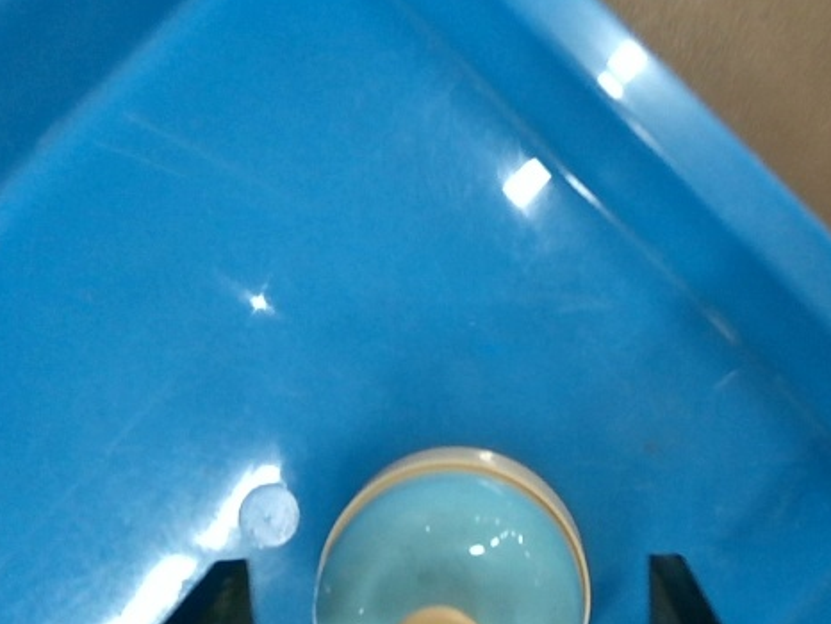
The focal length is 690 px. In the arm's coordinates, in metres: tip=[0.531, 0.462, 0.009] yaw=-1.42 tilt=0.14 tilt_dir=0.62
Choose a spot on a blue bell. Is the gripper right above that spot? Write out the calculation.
Blue bell: at (452, 601)
Going straight down, the gripper lands at: (450, 571)
Gap right in the picture ≈ 0.004 m
Gap up in the picture ≈ 0.004 m
Picture right, in the arm's axes = (cos(yaw), sin(yaw)) = (cos(-1.42), sin(-1.42)) = (0.150, -0.989)
Picture up, in the arm's axes = (-sin(yaw), cos(yaw)) = (0.989, 0.150)
Move = gap right × picture right + gap up × picture up = 0.004 × (0.150, -0.989) + 0.004 × (0.989, 0.150) = (0.005, -0.003) m
Target = tip + move = (0.531, 0.462) + (0.005, -0.003) = (0.536, 0.459) m
Distance to move = √(0.005² + (-0.003)²) = 0.006 m
Lined up (within 0.02 m)? 0.006 < 0.02, so yes
